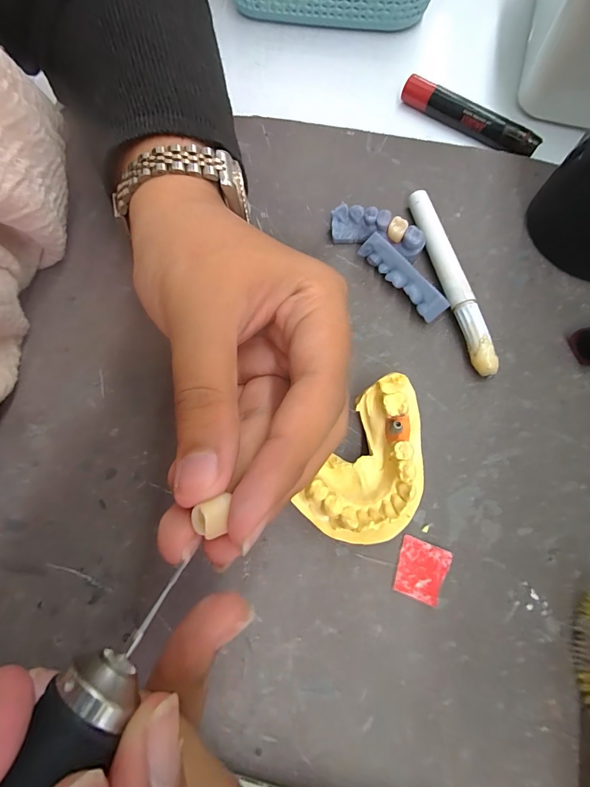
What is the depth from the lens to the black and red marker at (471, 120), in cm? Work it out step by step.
Opposite edges: (403, 86), (535, 150)
True size across the view ≈ 9.0 cm
Apparent size = √((535 - 403)² + (150 - 86)²) = 147 px
Focal length ≈ 360 px
Distance = focal length × true size / apparent size = 360 × 9.0 / 147 = 22.0 cm
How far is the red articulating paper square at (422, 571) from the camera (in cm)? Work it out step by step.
Opposite edges: (429, 543), (410, 598)
True size across the view ≈ 2.3 cm
Apparent size = √((429 - 410)² + (598 - 543)²) = 58 px
Distance = focal length × true size / apparent size = 360 × 2.3 / 58 = 14.3 cm
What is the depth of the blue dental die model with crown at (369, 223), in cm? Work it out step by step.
Opposite edges: (330, 219), (424, 241)
True size across the view ≈ 5.1 cm
Apparent size = √((424 - 330)² + (241 - 219)²) = 97 px
Distance = focal length × true size / apparent size = 360 × 5.1 / 97 = 18.9 cm
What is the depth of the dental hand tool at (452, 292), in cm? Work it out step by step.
Opposite edges: (416, 190), (491, 376)
True size across the view ≈ 10.2 cm
Apparent size = √((491 - 416)² + (376 - 190)²) = 201 px
Distance = focal length × true size / apparent size = 360 × 10.2 / 201 = 18.3 cm
